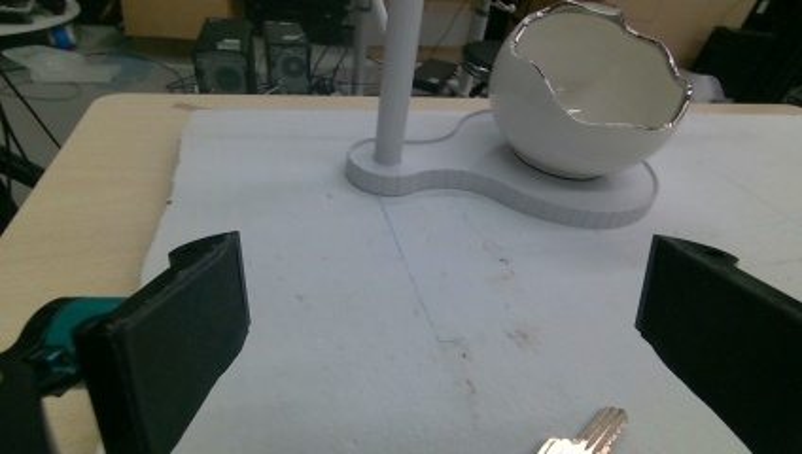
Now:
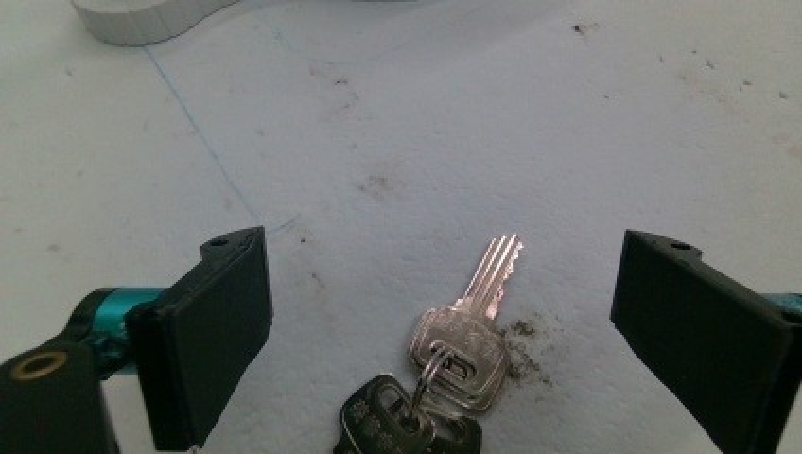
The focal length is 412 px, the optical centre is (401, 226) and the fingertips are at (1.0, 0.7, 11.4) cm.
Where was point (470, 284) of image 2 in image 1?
[583, 434]
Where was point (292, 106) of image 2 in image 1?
[467, 265]
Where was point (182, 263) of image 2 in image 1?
[378, 338]
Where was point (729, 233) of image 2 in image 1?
out of view
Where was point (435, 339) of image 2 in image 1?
out of view
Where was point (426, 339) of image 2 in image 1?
out of view
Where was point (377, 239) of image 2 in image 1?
[516, 374]
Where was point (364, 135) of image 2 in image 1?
[515, 301]
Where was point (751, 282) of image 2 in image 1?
out of view
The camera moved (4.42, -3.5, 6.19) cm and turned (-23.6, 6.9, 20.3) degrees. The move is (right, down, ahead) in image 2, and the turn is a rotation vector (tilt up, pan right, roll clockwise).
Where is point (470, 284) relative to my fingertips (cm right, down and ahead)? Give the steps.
Match in image 1: (583, 434)
Lens distortion: small
Without the rotation = (583, 434) rotated by (23.6, -6.9, -20.3) degrees = (540, 191)
Parallax in y = 191 - 284 = -93 px
Pixels from centre = 191 - 226 = -35 px
Depth = (focal length · move down - pixels from centre · move ahead) / parallax = (412 · (-3.5) - (-35) · 6.19) / (-93) = (-1442 - (-216.65)) / (-93) = -1225.35 / (-93) = 13.2 cm
Right of the camera = (x - centre x) · depth / focal length = (470 - 401) · 13.2 / 412 = 2.2 cm
Down from the camera = (y - centre y) · depth / focal length = (284 - 226) · 13.2 / 412 = 1.9 cm
From the fingertips = (right, down, depth) - fingertips = (2.2, 1.9, 13.2) - (1.0, 0.7, 11.4) = (1.2, 1.2, 1.8) cm
Between the fingers? maybe
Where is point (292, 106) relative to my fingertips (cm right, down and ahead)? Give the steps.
Match in image 1: (467, 265)
Lens distortion: small
Without the rotation = (467, 265) rotated by (23.6, -6.9, -20.3) degrees = (398, 77)
Parallax in x = 398 - 292 = 106 px
Pixels from centre = 398 - 401 = -3 px
Depth = (focal length · move right - pixels from centre · move ahead) / parallax = (412 · 4.42 - (-3) · 6.19) / 106 = (1821.04 - (-18.57)) / 106 = 1839.61 / 106 = 17.4 cm
Right of the camera = (x - centre x) · depth / focal length = (292 - 401) · 17.4 / 412 = -4.6 cm
Down from the camera = (y - centre y) · depth / focal length = (106 - 226) · 17.4 / 412 = -5.1 cm
From the fingertips = (right, down, depth) - fingertips = (-4.6, -5.1, 17.4) - (1.0, 0.7, 11.4) = (-5.6, -5.8, 6.0) cm
Between the fingers? no
